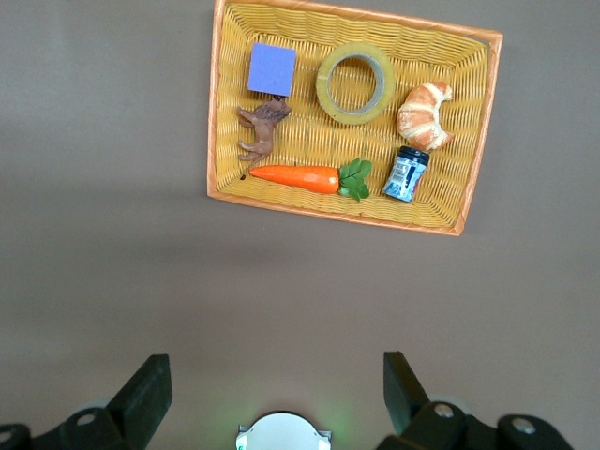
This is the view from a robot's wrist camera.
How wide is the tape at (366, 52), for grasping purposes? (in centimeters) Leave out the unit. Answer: 11.0
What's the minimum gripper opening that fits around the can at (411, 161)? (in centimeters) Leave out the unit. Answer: 4.0
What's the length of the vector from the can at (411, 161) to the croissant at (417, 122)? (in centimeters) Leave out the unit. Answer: 5.7
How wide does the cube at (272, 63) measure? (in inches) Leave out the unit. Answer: 2.3
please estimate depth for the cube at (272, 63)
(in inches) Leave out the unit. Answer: 19.4
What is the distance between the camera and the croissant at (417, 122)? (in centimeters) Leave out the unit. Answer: 52.6
